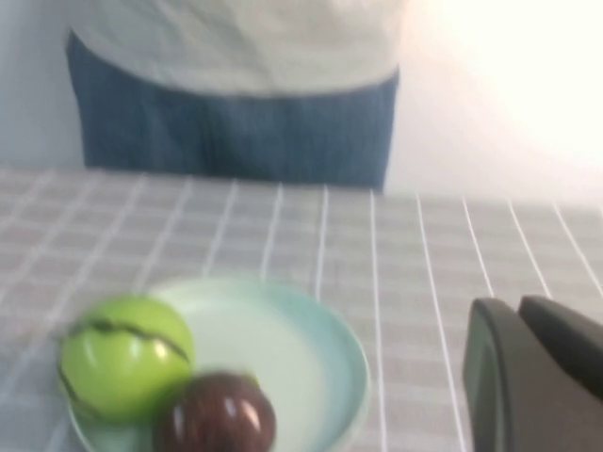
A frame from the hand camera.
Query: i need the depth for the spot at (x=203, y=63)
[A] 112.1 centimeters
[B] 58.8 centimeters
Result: [B]
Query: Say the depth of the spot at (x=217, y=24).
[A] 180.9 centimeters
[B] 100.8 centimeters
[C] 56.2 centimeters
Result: [C]
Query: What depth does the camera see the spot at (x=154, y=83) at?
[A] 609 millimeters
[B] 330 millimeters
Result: [A]
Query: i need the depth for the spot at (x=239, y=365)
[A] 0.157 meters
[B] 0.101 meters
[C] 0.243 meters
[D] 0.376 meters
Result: [D]
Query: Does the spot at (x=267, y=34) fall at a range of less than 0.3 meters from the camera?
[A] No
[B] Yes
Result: [A]
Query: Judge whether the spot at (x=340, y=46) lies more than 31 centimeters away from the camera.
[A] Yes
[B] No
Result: [A]
